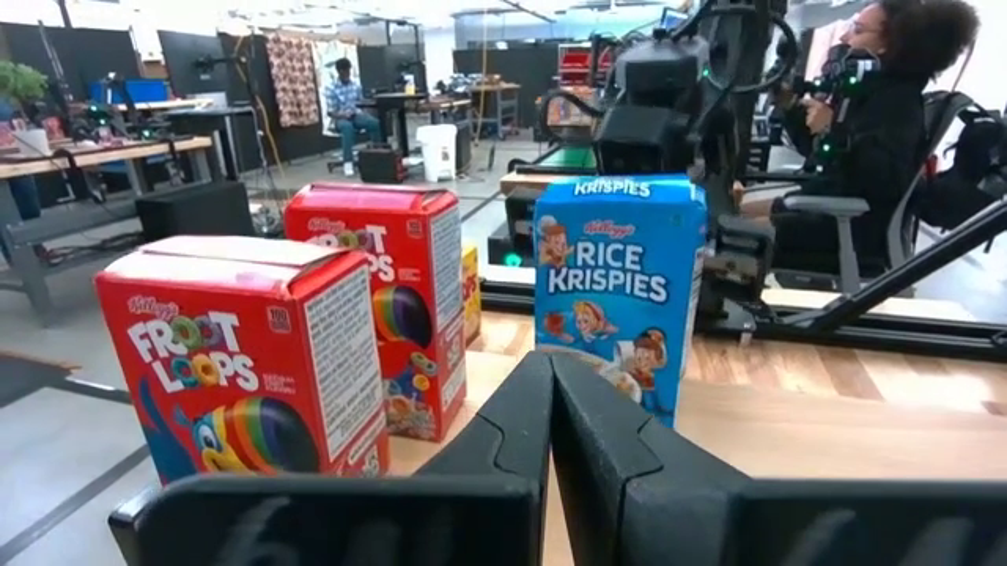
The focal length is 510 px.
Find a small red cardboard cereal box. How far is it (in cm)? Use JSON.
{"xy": [236, 312], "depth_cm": 14.4}
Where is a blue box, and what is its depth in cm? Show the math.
Pixel: (620, 225)
Opposite edges: (535, 301), (696, 301)
Apparent size = 696 − 535 = 161 px
Real size ≈ 7.0 cm
Depth = focal length × real size / apparent size = 510 × 7.0 / 161 = 22.2 cm
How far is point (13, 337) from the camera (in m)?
2.44
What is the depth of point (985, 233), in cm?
54.5
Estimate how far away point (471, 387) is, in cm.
31.2
